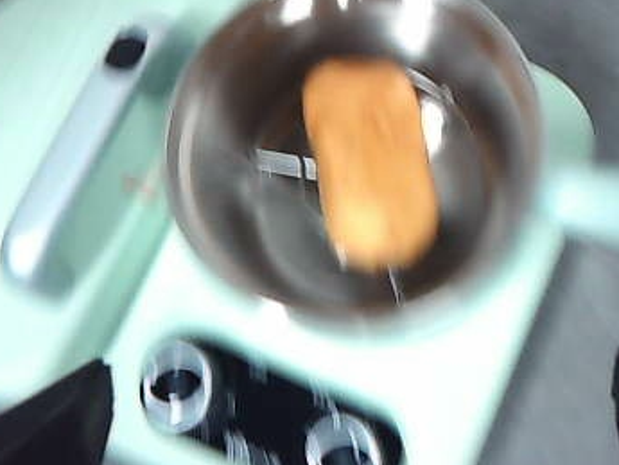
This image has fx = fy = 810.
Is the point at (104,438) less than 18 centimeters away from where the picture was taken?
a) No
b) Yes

b

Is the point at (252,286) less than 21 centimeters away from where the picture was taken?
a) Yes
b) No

b

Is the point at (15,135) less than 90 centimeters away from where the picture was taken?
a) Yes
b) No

a

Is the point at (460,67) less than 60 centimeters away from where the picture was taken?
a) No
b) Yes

b

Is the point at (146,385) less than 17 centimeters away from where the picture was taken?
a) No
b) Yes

a

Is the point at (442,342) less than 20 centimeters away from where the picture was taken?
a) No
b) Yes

a

